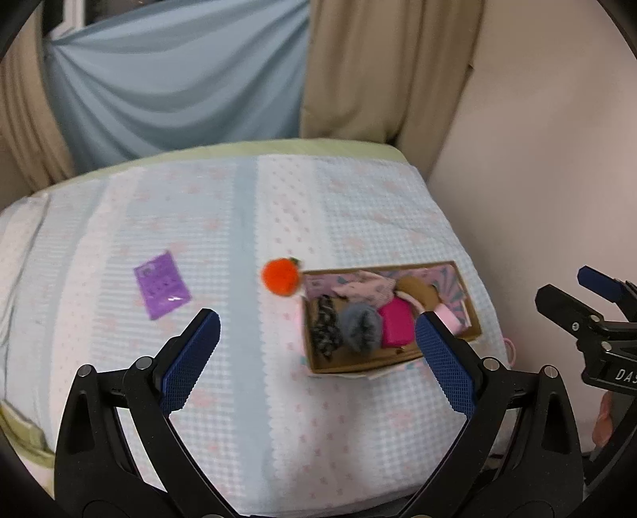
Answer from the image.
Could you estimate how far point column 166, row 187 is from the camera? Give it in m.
0.647m
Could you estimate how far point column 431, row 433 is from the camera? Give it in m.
0.318m
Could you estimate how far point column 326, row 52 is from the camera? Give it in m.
0.582m
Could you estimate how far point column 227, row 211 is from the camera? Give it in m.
0.607m
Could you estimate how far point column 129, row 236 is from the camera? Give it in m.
0.528m
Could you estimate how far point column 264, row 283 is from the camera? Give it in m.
0.464m
